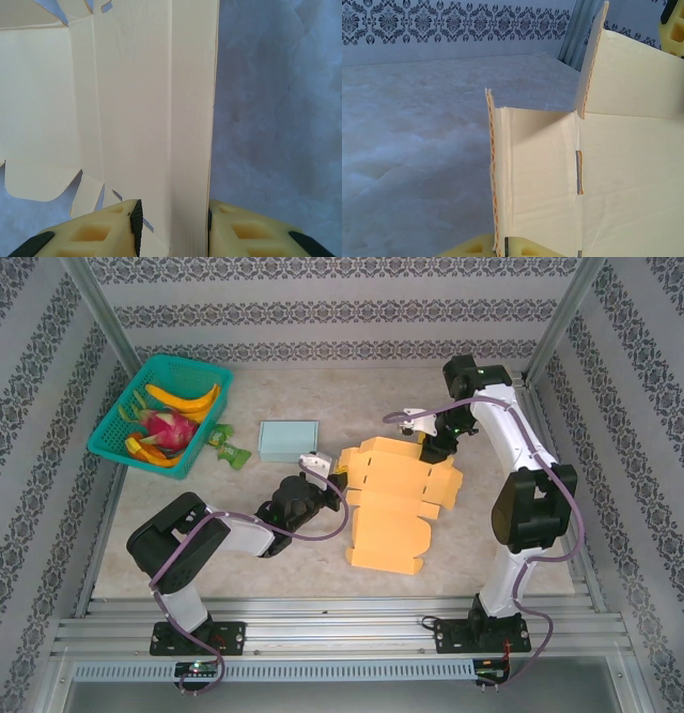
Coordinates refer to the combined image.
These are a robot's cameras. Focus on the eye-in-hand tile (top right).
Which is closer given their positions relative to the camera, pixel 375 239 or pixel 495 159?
pixel 495 159

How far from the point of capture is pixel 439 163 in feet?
1.022

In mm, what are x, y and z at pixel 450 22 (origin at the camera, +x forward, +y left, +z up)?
(527, 114, 191)

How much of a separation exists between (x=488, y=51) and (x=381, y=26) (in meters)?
0.226

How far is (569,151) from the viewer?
0.128 metres

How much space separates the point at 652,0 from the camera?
1.992 ft

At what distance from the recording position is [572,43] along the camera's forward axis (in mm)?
749

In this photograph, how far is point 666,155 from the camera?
185 mm

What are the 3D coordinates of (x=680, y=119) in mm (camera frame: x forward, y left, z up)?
(196, -111, 5)

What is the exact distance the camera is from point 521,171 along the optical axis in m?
0.107

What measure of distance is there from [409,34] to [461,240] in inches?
14.96

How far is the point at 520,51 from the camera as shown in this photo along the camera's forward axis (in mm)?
678

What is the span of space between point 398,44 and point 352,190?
0.307 meters

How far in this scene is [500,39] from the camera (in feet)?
2.040

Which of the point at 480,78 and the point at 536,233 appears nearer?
the point at 536,233

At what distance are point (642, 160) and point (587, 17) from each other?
625 millimetres

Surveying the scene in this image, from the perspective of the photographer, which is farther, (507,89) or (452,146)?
(507,89)
